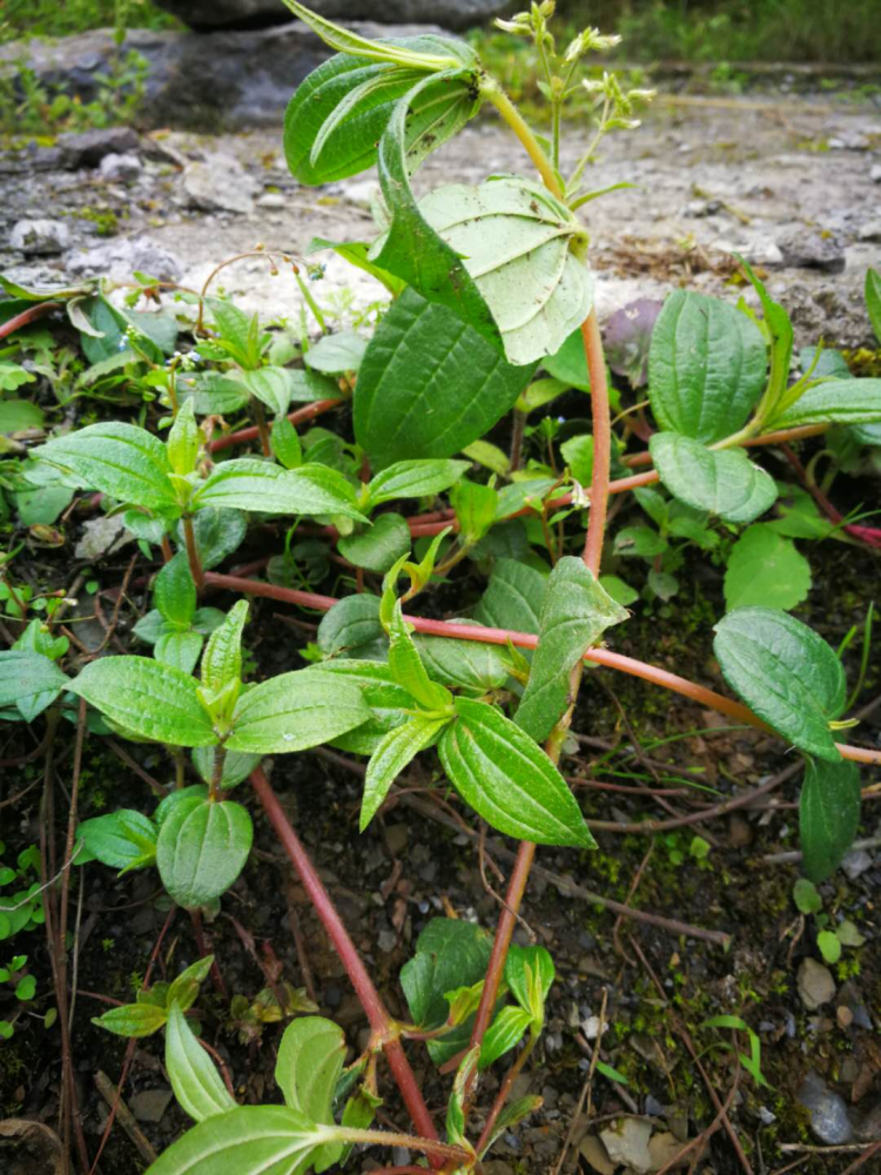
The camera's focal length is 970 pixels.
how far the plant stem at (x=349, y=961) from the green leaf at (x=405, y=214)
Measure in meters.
0.205 m
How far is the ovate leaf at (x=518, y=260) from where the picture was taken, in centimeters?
28.4 cm
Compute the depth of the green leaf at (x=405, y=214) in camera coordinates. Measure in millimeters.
246 mm
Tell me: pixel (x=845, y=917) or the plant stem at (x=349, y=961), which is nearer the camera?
The plant stem at (x=349, y=961)
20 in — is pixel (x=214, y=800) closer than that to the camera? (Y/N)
Y
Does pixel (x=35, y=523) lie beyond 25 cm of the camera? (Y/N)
Y
